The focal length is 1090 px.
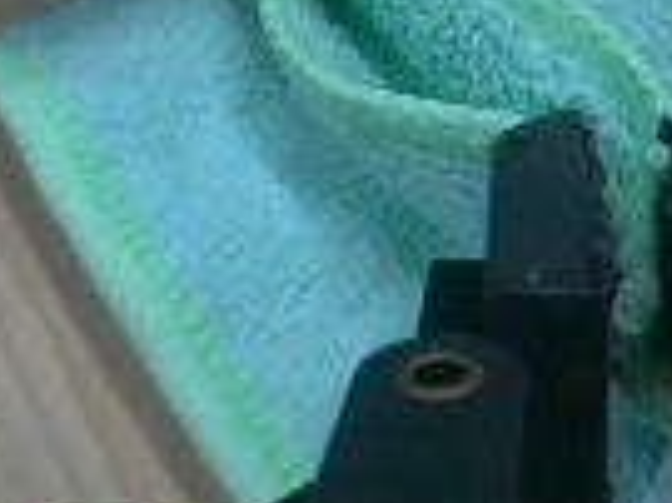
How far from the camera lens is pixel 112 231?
133 mm

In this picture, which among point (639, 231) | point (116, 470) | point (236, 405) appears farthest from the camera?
point (116, 470)

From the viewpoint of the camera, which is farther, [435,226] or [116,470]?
[116,470]

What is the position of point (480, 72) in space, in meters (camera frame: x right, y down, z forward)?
(0.014, -0.017, 0.102)

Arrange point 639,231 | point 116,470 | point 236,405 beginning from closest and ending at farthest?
1. point 639,231
2. point 236,405
3. point 116,470

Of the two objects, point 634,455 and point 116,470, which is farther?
point 116,470

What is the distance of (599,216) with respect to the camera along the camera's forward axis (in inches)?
3.09

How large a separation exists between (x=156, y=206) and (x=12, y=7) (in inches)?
2.83

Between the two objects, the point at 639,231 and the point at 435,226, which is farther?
the point at 435,226

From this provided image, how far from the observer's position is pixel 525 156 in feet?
0.287

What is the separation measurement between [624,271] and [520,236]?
19 mm

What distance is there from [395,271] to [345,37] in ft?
0.086

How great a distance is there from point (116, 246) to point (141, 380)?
18 millimetres

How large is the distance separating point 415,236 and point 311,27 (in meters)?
0.025

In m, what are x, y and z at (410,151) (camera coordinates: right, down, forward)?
(0.007, -0.010, 0.105)

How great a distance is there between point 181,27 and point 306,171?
0.033m

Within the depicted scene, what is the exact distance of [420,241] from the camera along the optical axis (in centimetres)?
11.4

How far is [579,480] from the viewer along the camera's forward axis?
2.88 inches

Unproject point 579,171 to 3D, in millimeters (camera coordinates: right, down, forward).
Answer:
(19, -6, 83)

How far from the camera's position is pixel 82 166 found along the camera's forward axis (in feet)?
0.459

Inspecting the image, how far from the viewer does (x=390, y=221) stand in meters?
0.118

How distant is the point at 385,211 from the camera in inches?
4.67

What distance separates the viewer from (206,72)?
0.460ft
